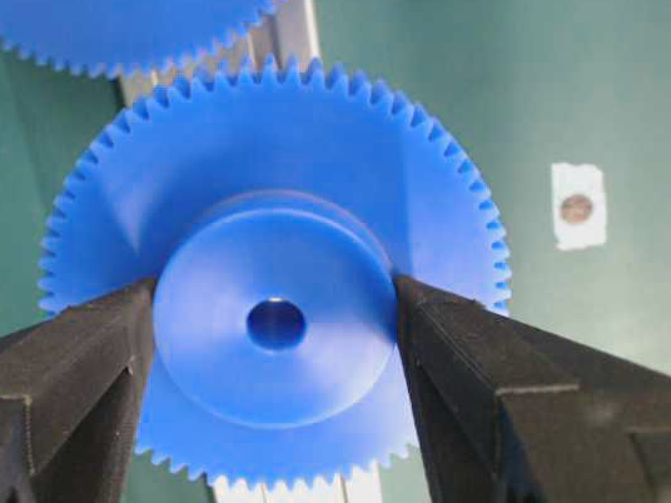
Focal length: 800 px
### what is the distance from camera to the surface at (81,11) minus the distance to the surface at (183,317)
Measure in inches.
approximately 2.8 inches

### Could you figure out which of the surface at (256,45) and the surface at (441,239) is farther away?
the surface at (256,45)

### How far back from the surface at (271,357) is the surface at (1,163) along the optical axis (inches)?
approximately 5.3 inches

